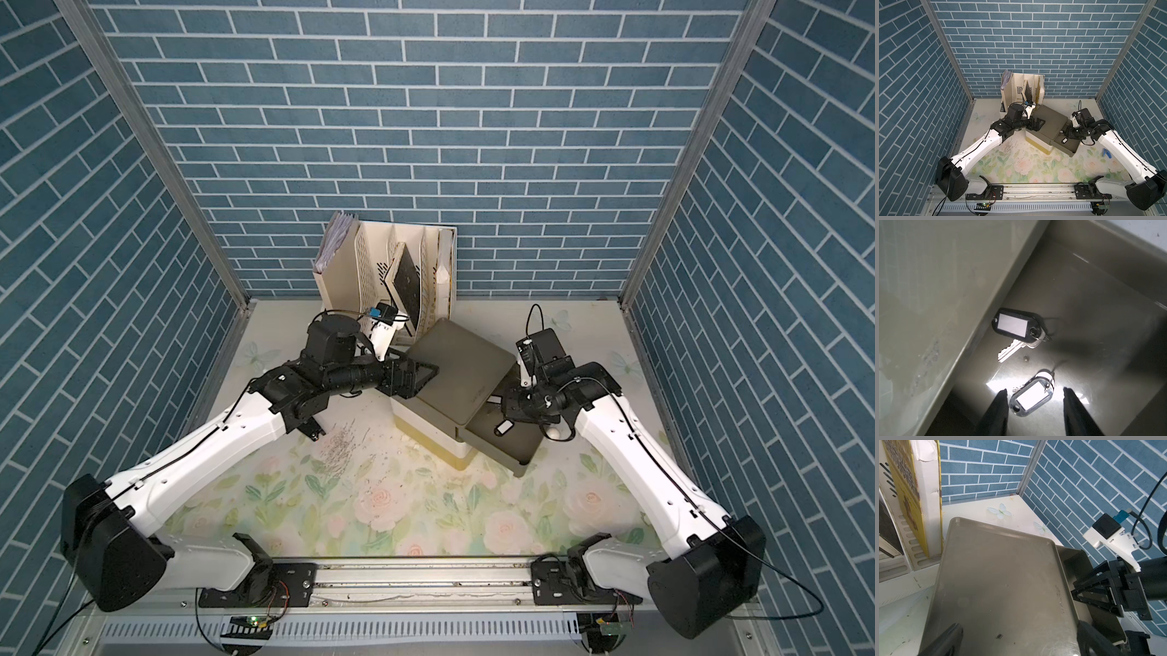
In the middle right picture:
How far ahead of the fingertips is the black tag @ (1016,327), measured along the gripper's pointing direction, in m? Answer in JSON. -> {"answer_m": 0.047}
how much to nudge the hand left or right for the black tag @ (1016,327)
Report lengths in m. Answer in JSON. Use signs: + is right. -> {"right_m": -0.015}
